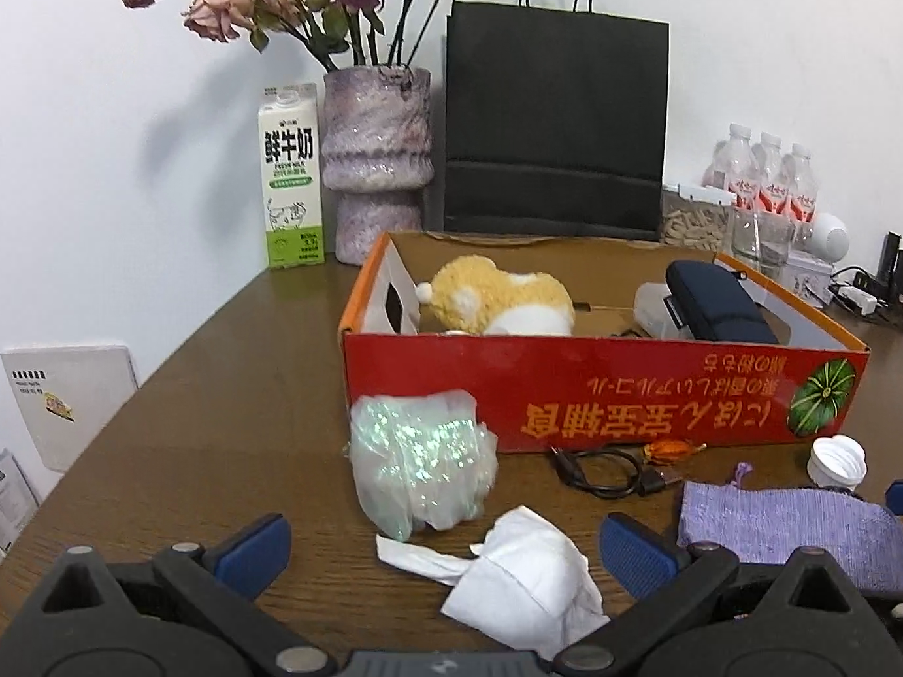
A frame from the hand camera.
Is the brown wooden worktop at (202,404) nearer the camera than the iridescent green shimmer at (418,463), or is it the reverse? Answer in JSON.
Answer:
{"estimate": "iridescent green shimmer"}
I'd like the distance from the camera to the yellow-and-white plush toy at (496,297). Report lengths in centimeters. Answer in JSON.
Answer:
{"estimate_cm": 32.8}
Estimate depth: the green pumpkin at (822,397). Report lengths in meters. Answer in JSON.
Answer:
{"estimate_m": 0.246}
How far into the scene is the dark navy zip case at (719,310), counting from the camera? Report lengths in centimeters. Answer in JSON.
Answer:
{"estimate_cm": 29.6}
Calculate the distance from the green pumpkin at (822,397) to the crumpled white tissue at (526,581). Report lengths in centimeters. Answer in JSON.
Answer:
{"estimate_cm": 24.0}
